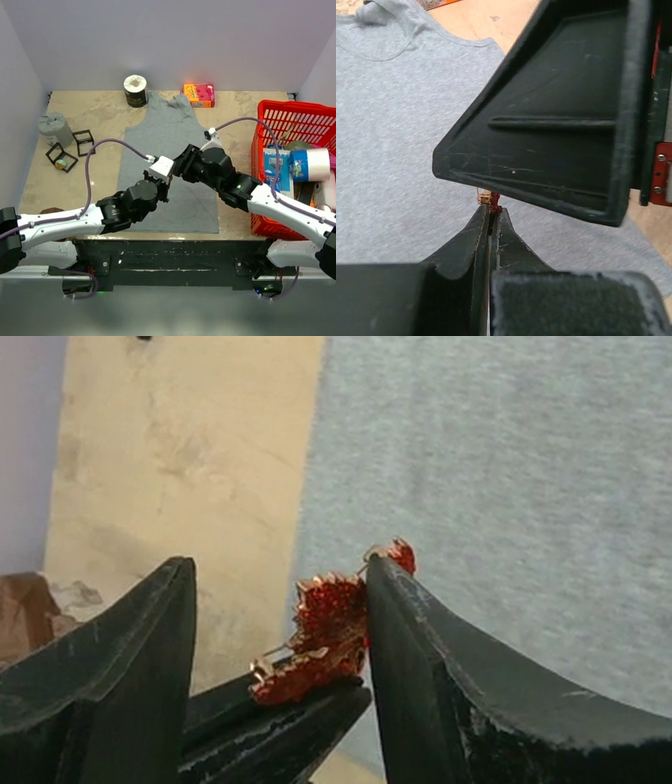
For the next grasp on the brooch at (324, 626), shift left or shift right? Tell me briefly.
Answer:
I'm going with right.
